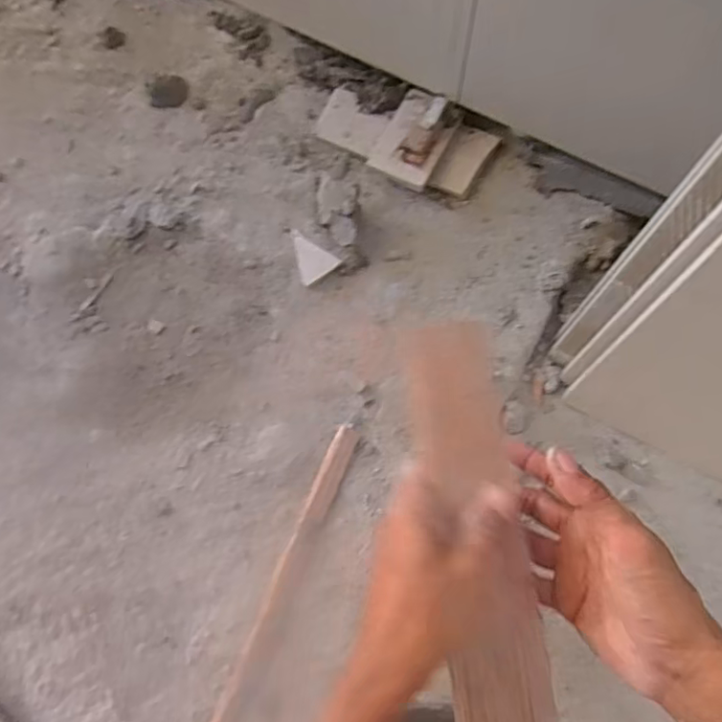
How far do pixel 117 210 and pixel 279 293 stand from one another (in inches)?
6.88

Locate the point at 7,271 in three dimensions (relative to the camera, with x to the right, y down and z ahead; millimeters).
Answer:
(-326, -82, 535)

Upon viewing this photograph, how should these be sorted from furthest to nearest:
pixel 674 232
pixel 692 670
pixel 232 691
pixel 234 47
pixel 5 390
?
1. pixel 234 47
2. pixel 5 390
3. pixel 232 691
4. pixel 674 232
5. pixel 692 670

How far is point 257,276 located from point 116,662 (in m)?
0.34

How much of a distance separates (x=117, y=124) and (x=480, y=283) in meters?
0.38

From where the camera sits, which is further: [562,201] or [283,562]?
[562,201]

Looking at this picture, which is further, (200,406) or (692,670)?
(200,406)

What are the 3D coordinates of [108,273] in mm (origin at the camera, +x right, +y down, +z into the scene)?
(-230, -80, 528)

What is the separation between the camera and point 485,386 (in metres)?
0.49

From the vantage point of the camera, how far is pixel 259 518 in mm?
474

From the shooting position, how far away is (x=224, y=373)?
0.51 meters

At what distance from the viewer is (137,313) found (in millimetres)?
522

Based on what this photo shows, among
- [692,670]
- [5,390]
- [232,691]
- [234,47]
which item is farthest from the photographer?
[234,47]

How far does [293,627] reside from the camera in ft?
1.48

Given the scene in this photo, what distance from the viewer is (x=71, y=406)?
504mm

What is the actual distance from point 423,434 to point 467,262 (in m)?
0.16

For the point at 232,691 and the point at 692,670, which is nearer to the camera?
the point at 692,670

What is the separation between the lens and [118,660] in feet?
1.50

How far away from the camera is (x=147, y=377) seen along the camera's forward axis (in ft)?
1.66

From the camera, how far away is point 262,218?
0.54m

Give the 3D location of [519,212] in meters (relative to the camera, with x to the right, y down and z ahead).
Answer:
(0.143, -0.134, 0.524)

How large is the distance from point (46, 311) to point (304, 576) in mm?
327

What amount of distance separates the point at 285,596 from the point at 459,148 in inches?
16.06
